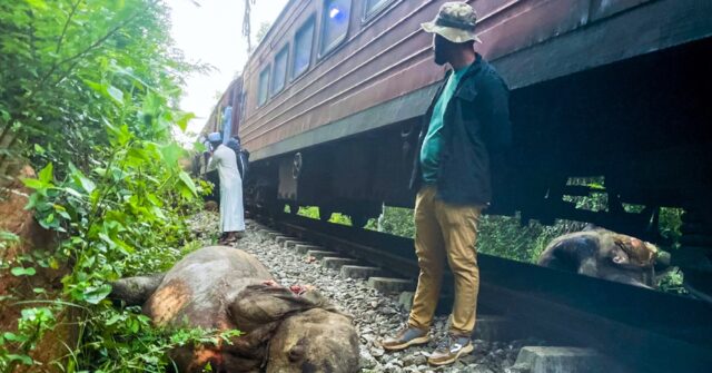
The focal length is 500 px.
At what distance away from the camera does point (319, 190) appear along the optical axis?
692 centimetres

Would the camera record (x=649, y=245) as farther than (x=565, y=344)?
Yes

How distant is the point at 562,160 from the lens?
354cm

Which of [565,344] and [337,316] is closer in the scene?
[337,316]

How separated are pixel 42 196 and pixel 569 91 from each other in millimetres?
2535

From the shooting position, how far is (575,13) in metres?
2.29

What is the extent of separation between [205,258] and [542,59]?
6.73ft

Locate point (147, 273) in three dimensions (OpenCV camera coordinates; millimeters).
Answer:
(-1321, 550, 3148)

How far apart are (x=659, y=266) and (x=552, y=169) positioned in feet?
14.6

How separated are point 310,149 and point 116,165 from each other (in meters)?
4.68

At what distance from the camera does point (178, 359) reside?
215cm

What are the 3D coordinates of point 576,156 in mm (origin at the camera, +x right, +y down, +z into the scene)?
(1505, -205, 3387)

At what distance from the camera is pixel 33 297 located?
1839 millimetres

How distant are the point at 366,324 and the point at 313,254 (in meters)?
2.53

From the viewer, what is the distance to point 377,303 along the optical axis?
3570mm

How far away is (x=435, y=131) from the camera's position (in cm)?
270

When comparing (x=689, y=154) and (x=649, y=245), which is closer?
(x=689, y=154)

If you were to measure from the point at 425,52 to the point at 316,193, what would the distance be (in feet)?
11.2

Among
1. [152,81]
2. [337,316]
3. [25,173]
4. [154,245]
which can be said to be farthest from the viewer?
[154,245]

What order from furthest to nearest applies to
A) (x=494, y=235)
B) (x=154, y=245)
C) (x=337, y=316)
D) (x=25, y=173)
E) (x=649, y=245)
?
(x=494, y=235) → (x=649, y=245) → (x=154, y=245) → (x=337, y=316) → (x=25, y=173)

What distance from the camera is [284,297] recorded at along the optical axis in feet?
7.34

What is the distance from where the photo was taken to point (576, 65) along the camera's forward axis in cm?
214

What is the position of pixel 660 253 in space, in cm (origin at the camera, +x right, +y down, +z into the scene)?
(434, 95, 708)
